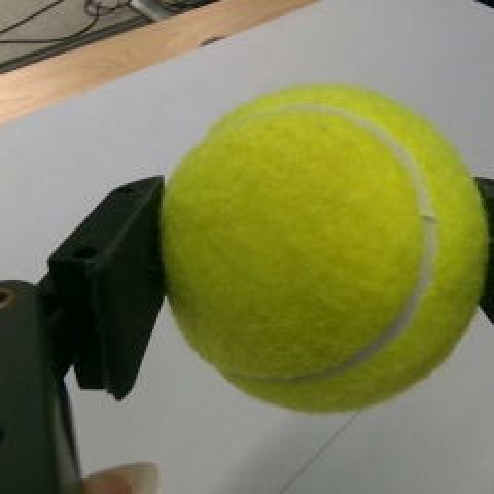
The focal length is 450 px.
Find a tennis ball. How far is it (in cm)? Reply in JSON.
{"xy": [326, 231], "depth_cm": 7.9}
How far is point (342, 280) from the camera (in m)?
0.08
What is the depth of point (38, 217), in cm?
26.2
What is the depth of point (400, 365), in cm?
8.4
